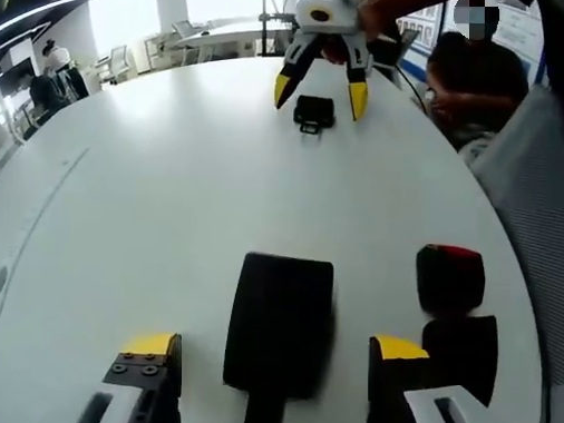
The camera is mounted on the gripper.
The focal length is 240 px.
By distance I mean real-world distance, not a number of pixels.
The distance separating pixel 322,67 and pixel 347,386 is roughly 58.4 cm.
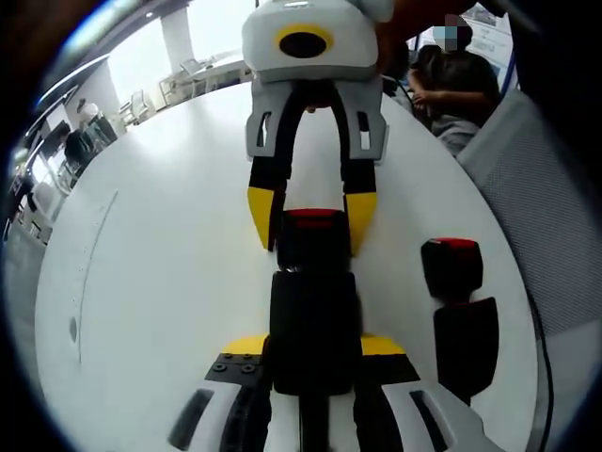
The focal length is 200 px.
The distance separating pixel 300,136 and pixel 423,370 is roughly 28.9 cm.
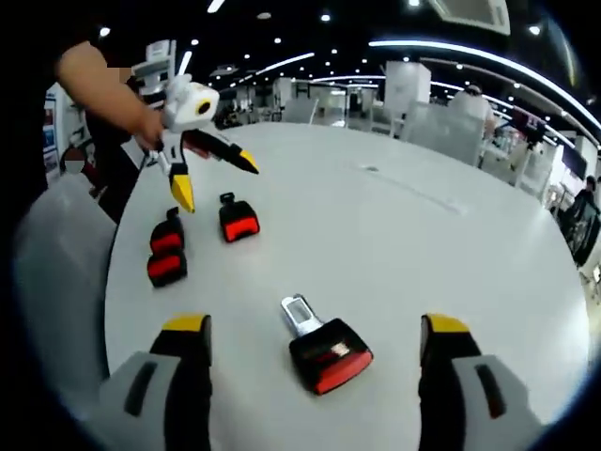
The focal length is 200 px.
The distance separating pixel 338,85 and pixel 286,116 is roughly 514.7 cm.
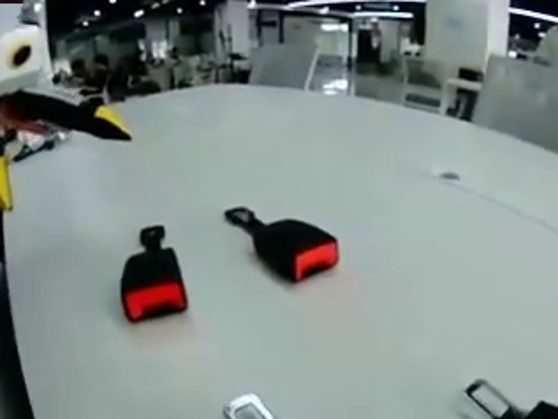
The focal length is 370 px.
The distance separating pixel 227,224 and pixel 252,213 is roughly 3.0 cm.
